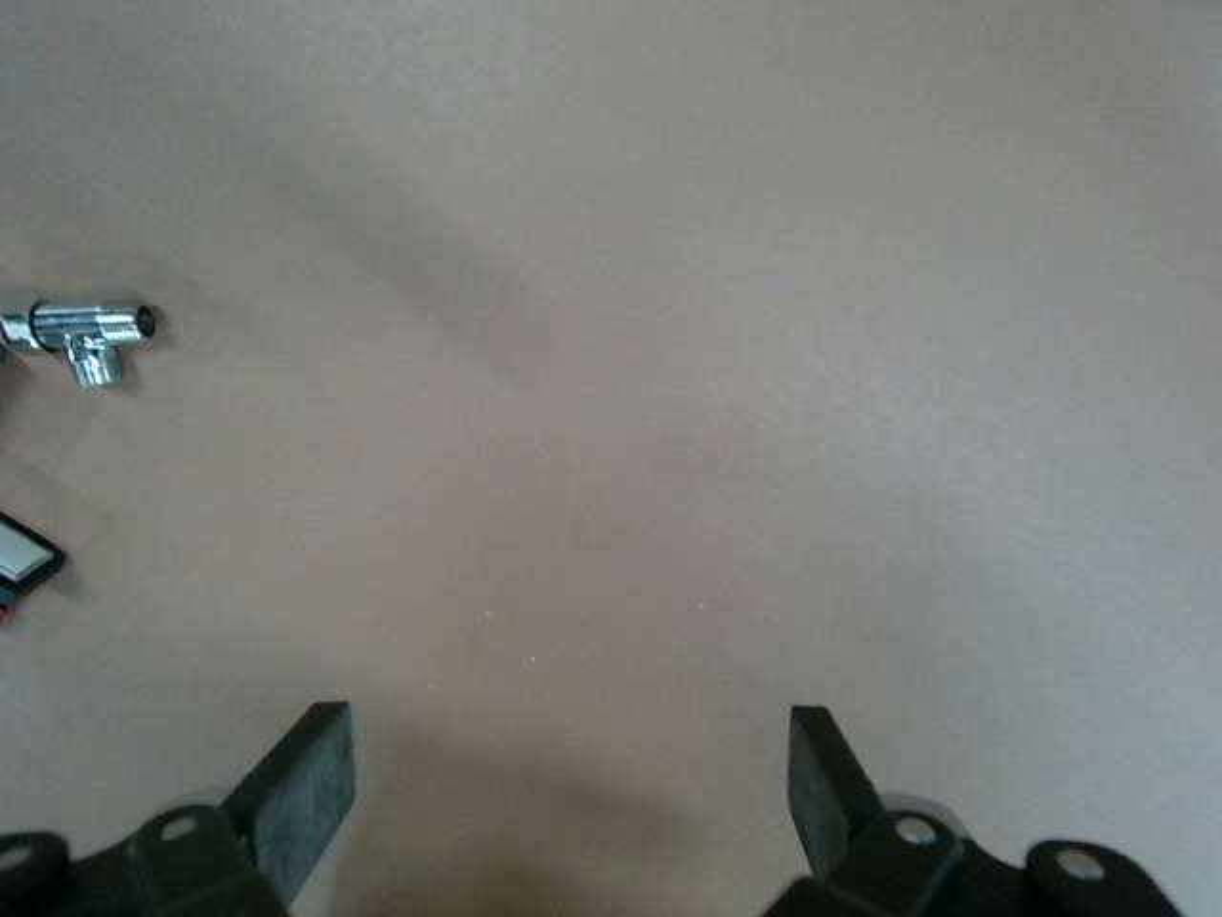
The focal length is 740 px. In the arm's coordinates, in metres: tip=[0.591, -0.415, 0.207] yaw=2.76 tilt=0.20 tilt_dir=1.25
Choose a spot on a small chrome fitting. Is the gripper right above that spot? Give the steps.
Small chrome fitting: pixel (79, 333)
Spot straight below the gripper: (589, 468)
Offset right in the picture ≈ -0.227 m
Offset up in the picture ≈ 0.075 m
Picture right, in the arm's axes = (cos(yaw), sin(yaw)) = (cos(2.76), sin(2.76)) = (-0.928, 0.372)
Picture up, in the arm's axes = (-sin(yaw), cos(yaw)) = (-0.372, -0.928)
Move = offset right * picture right + offset up * picture up = -0.227 * (-0.928, 0.372) + 0.075 * (-0.372, -0.928) = (0.183, -0.154) m
Goal = tip + move = (0.591, -0.415) + (0.183, -0.154) = (0.774, -0.569) m
Length of the move = sqrt(0.183^2 + (-0.154)^2) = 0.239 m
Lined up (within 0.02 m)? 0.239 >= 0.02, so no
